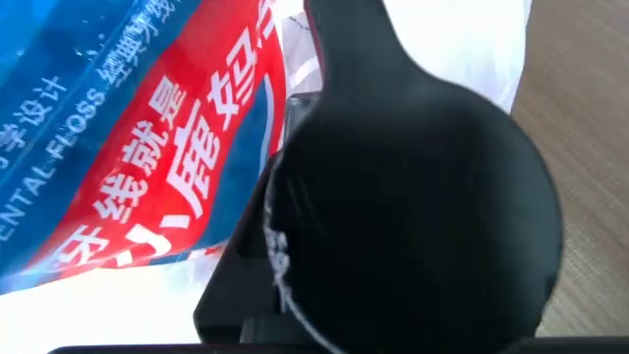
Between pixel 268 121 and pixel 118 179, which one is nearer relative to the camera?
pixel 118 179

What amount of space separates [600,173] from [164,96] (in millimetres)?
246

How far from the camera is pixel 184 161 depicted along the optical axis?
0.106m

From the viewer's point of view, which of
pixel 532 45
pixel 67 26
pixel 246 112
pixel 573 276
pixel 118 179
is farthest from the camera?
pixel 532 45

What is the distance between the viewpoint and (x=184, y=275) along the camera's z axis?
0.163 meters

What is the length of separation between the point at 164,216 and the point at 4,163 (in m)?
0.042

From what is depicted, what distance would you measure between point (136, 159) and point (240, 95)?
0.150ft

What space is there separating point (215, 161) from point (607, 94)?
0.834 ft

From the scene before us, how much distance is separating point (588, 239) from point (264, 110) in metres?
0.197

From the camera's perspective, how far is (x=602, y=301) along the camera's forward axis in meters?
0.175

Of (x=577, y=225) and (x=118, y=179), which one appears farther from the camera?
(x=577, y=225)

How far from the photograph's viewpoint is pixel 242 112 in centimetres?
13.4

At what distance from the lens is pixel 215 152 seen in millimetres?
125

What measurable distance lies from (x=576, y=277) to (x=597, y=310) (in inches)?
0.70

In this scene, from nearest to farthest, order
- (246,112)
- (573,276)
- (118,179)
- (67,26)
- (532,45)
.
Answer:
(67,26) → (118,179) → (246,112) → (573,276) → (532,45)

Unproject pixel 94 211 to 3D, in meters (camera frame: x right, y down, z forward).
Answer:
(-0.059, 0.010, 0.085)

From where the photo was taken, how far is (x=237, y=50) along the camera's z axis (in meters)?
0.122

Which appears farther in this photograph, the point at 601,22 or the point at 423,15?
the point at 601,22

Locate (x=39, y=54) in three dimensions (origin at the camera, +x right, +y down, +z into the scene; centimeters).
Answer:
(-5.8, -2.6, 6.7)

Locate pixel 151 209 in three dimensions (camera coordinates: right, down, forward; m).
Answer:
(-0.050, 0.010, 0.097)

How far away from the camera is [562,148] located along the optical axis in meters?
0.204

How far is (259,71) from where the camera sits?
5.65 inches

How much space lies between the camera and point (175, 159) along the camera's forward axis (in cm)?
10.1
